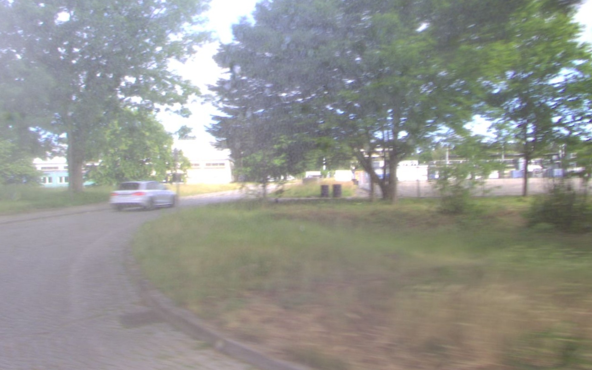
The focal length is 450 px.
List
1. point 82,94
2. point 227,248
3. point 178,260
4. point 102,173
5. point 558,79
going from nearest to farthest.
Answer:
point 178,260
point 227,248
point 558,79
point 82,94
point 102,173

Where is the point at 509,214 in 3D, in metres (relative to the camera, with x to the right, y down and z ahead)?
(5.62, 0.74, 12.09)

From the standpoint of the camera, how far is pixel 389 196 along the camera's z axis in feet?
69.1

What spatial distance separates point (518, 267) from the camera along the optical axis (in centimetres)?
554

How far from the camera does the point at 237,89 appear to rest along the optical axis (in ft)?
66.0

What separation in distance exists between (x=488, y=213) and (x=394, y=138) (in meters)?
5.86

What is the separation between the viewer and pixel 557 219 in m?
9.14

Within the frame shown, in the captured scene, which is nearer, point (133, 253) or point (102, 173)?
point (133, 253)

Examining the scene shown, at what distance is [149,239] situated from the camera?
9.52 meters

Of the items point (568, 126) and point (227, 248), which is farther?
point (568, 126)

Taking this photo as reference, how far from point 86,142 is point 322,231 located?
890 inches

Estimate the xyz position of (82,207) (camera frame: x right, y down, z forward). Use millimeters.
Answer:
(-11552, 1145, 24187)

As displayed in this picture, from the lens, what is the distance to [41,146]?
2489 cm

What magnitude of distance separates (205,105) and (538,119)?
1838cm

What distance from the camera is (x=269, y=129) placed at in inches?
719

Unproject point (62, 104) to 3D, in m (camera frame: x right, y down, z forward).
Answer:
(-13.58, -4.51, 25.98)

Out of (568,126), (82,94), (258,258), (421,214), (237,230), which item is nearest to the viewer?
(258,258)

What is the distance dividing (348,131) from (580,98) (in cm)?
1133

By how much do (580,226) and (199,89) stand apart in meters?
26.5

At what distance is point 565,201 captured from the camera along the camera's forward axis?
927cm

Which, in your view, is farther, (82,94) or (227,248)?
(82,94)

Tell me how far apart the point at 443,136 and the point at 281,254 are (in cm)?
1434

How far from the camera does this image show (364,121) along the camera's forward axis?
16.8 metres
